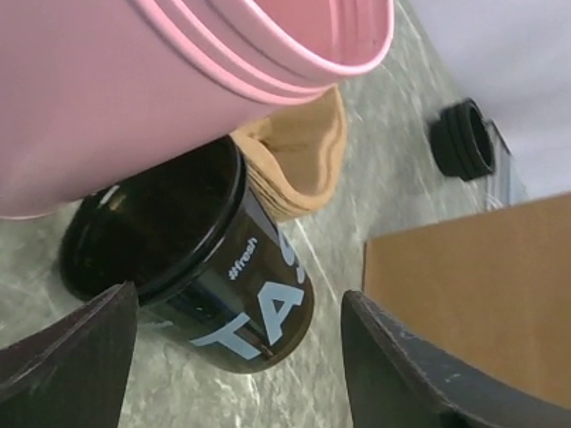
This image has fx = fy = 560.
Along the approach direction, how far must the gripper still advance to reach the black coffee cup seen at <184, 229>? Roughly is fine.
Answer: 48 millimeters
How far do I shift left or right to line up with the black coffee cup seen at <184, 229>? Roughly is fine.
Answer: 22 millimeters left
